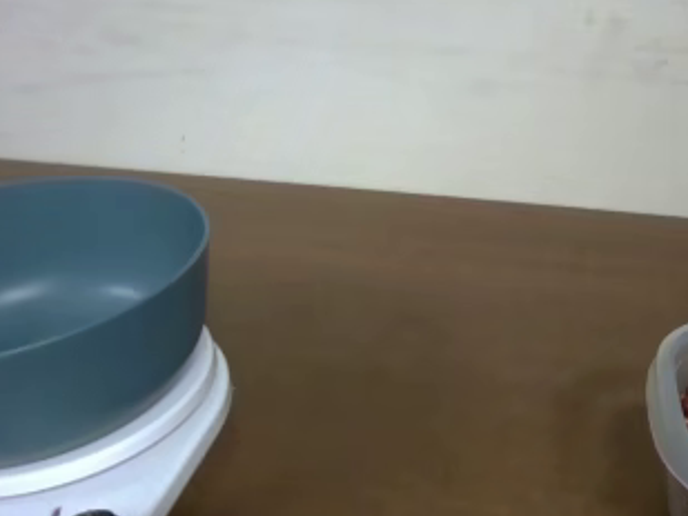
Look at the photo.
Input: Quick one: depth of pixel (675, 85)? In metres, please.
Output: ~0.531 m
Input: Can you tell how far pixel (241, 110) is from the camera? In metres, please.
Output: ~0.650 m
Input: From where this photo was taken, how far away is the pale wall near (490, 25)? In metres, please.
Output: ~0.555 m
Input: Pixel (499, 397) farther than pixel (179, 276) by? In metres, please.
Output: ~0.084 m
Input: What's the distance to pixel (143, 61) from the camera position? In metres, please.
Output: ~0.656 m
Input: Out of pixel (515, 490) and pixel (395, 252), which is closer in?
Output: Pixel (515, 490)
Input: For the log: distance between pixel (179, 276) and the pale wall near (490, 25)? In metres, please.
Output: ~0.363 m
